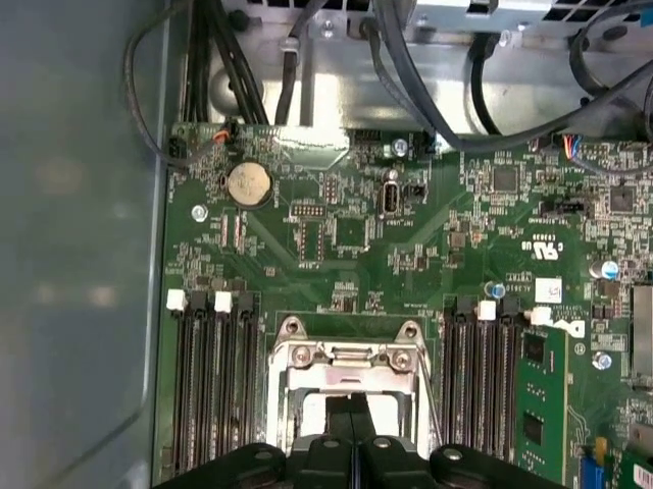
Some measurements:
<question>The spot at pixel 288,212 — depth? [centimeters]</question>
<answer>Around 19.3 cm</answer>
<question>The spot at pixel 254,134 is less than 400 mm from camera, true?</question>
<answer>Yes</answer>
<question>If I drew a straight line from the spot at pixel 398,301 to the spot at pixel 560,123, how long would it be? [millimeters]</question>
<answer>Around 111 mm</answer>
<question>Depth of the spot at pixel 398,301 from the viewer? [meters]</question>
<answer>Around 0.192 m</answer>
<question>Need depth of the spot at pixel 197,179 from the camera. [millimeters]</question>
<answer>Around 194 mm</answer>
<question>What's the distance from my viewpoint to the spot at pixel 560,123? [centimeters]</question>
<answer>Around 18.5 cm</answer>
